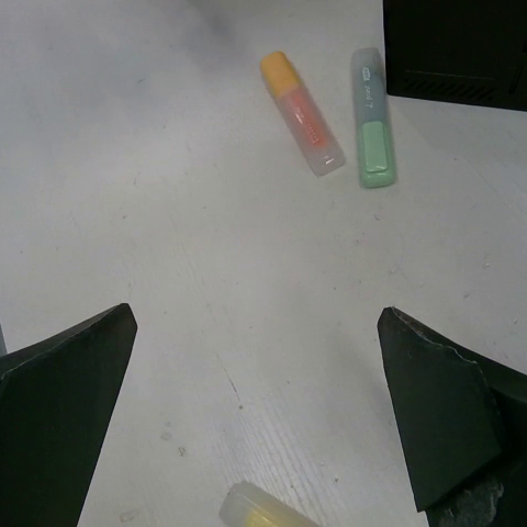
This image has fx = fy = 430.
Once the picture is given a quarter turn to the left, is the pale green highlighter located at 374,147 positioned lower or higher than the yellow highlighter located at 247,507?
Higher.

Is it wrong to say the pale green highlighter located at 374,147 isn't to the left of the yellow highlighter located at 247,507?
No.

